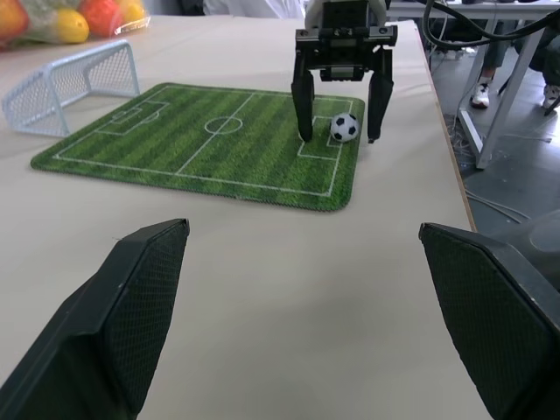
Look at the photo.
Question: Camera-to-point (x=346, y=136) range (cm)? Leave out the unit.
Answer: 26.5

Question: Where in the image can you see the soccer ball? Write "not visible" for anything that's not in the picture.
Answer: (x=345, y=128)

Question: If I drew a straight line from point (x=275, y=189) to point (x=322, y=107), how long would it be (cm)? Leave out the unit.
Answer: 14.6

